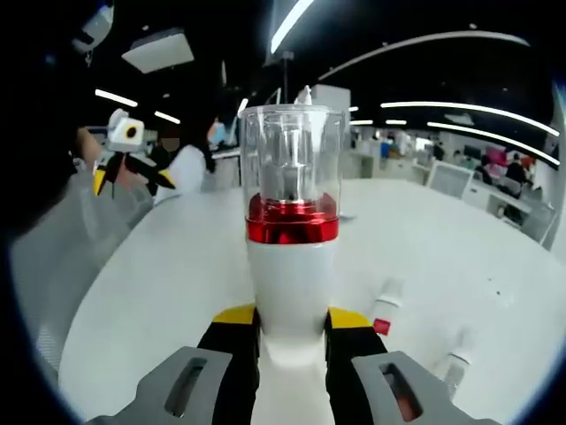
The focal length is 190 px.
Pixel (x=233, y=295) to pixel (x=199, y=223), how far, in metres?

0.234 metres

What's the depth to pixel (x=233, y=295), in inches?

7.5 inches

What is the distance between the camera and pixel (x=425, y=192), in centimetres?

67.4 centimetres

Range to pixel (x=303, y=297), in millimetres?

77 millimetres

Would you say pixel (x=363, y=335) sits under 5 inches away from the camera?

Yes

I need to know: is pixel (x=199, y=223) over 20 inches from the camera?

No

